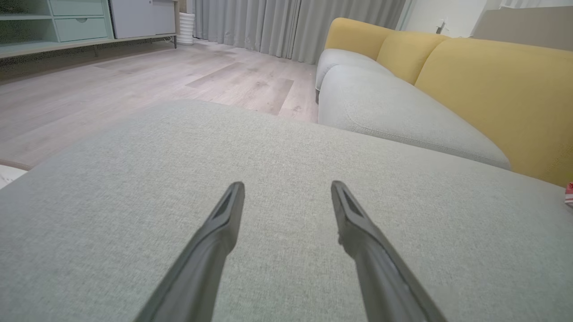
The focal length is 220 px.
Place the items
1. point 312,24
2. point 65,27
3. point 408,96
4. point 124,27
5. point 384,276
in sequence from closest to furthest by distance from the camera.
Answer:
point 384,276, point 408,96, point 65,27, point 124,27, point 312,24

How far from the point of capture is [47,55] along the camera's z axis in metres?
1.540

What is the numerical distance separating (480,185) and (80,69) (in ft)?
7.368

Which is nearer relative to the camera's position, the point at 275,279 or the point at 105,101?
the point at 275,279

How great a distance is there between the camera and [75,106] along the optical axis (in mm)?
1060

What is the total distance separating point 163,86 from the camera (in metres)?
1.503

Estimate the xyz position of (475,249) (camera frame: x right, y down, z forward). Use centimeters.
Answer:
(20.8, 8.7, 23.2)

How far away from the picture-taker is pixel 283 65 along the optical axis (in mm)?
2980

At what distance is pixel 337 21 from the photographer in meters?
2.455

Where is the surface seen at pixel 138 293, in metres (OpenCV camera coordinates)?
(-0.109, 0.091, 0.156)

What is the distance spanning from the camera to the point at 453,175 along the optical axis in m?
0.361

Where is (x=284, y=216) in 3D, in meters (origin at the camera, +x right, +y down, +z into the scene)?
(-0.001, 0.048, 0.227)

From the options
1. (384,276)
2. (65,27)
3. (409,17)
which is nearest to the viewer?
(384,276)

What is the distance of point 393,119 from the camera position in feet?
2.164

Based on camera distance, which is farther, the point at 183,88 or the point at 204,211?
the point at 183,88

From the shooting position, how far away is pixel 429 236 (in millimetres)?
236

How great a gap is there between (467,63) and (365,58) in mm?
1207

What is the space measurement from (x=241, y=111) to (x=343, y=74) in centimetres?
93.3

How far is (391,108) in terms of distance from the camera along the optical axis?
2.362ft

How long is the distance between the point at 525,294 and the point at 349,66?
1451 millimetres

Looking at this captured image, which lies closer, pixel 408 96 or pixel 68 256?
pixel 68 256

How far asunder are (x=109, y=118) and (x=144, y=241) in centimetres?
116.2

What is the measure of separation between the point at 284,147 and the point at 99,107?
1.272 metres
